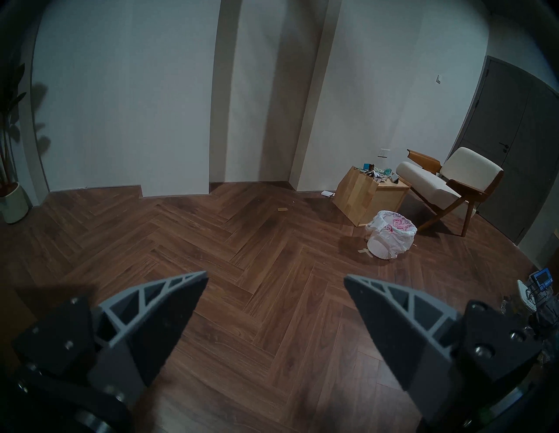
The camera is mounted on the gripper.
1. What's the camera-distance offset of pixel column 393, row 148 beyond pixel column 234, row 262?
1.27 m
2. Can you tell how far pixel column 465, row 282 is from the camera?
1.34 m
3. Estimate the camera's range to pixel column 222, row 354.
0.77 m
